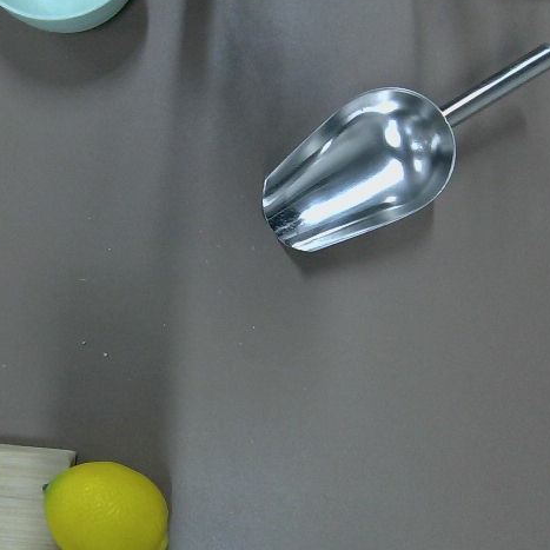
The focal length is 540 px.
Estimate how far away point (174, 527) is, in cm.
40.8
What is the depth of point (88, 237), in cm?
43.5
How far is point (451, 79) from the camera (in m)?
0.448
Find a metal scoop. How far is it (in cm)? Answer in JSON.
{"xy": [376, 161], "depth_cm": 40.9}
